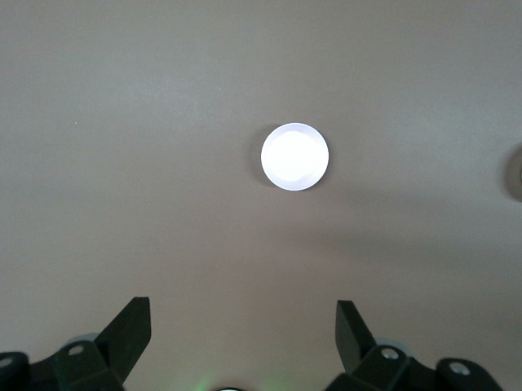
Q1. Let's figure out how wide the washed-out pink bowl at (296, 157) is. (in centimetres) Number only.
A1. 12.4

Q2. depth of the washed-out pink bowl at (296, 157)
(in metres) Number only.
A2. 0.591

